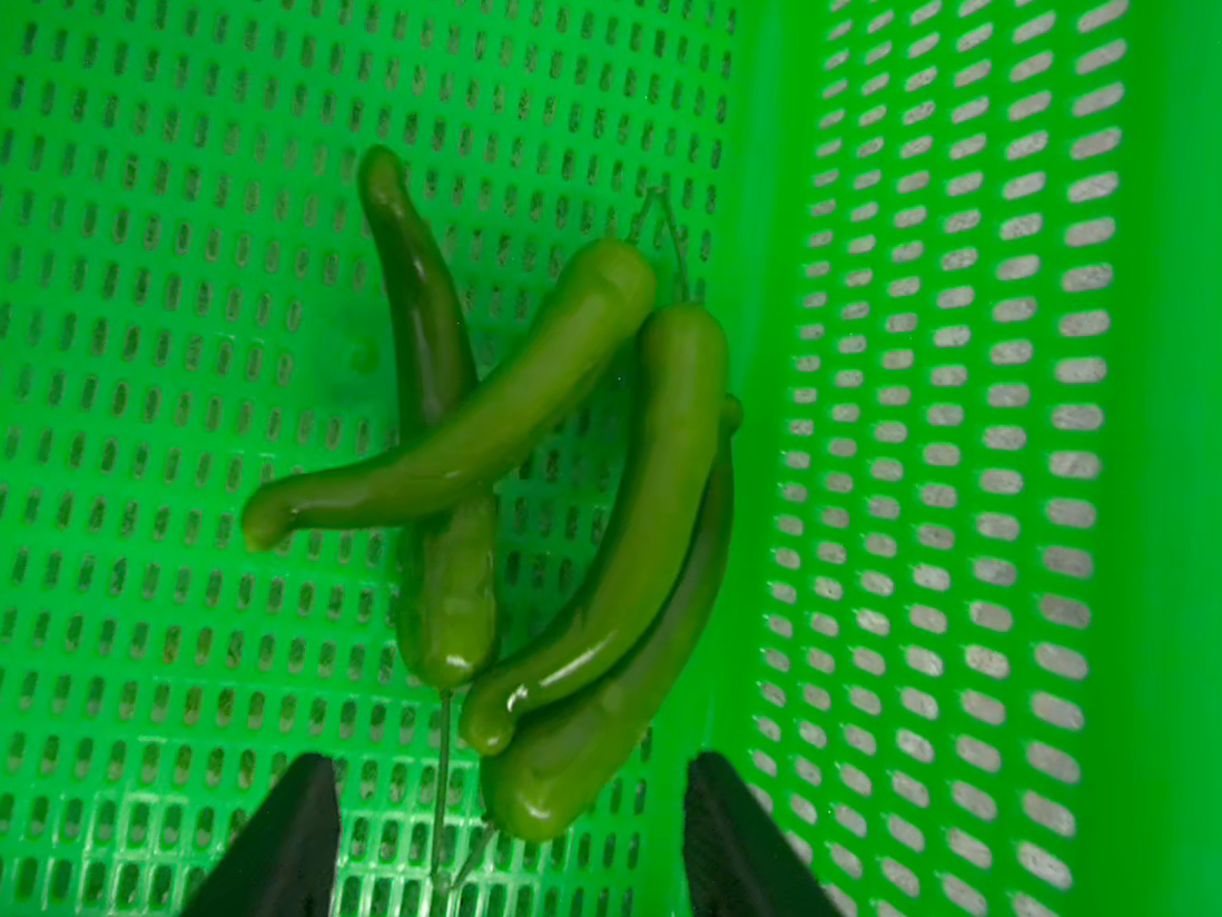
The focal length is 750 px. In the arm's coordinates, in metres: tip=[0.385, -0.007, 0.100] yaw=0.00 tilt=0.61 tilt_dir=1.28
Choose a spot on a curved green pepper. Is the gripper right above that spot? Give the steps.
Curved green pepper: pixel (591, 634)
Going straight down, the gripper lands at: (459, 660)
Gap right in the picture ≈ 0.026 m
Gap up in the picture ≈ 0.004 m
Picture right, in the arm's axes = (cos(yaw), sin(yaw)) = (cos(0.00), sin(0.00)) = (1.000, 0.000)
Picture up, in the arm's axes = (-sin(yaw), cos(yaw)) = (0.000, 1.000)
Move = gap right × picture right + gap up × picture up = 0.026 × (1.000, 0.000) + 0.004 × (0.000, 1.000) = (0.026, 0.004) m
New position = tip + move = (0.385, -0.007) + (0.026, 0.004) = (0.411, -0.003) m
Distance to move = √(0.026² + 0.004²) = 0.026 m
Lined up (within 0.02 m)? 0.026 ≥ 0.02, so no
